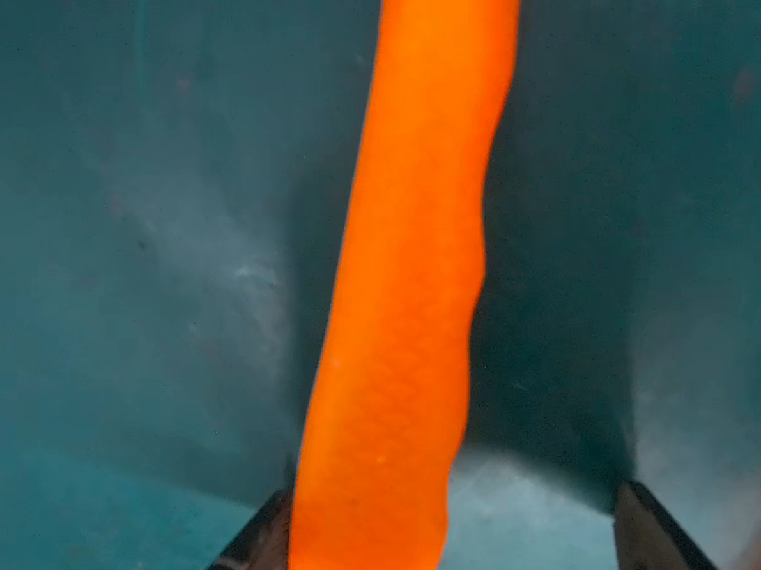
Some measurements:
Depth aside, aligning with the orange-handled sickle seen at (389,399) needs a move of 0.3 in to the left and 1.8 in up.
